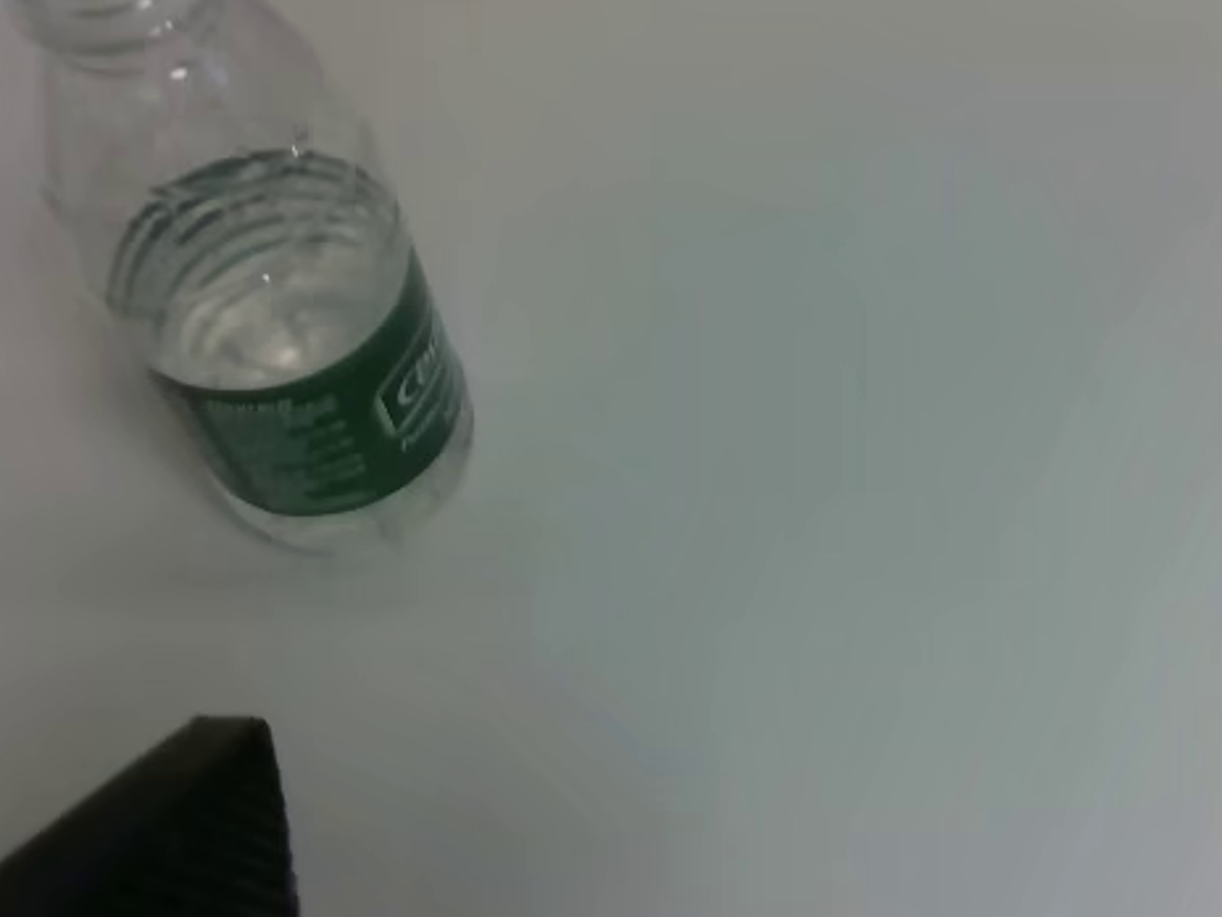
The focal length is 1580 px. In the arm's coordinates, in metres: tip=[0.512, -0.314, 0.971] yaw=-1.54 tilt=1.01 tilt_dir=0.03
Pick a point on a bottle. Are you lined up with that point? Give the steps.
Bottle: at (275, 335)
Going straight down, the gripper lands: below the image
Error right in the image: about -0.104 m
Error up in the image: about 0.149 m
Image right, in the arm's axes = (cos(yaw), sin(yaw)) = (cos(-1.54), sin(-1.54)) = (0.031, -1.000)
Image up, in the arm's axes = (-sin(yaw), cos(yaw)) = (1.000, 0.031)
Move = error right * image right + error up * image up = -0.104 * (0.031, -1.000) + 0.149 * (1.000, 0.031) = (0.146, 0.109) m
Goal = tip + move = (0.512, -0.314) + (0.146, 0.109) = (0.658, -0.205) m
Length of the move = sqrt(0.146^2 + 0.109^2) = 0.182 m
Lined up (within 0.02 m)? 0.182 >= 0.02, so no
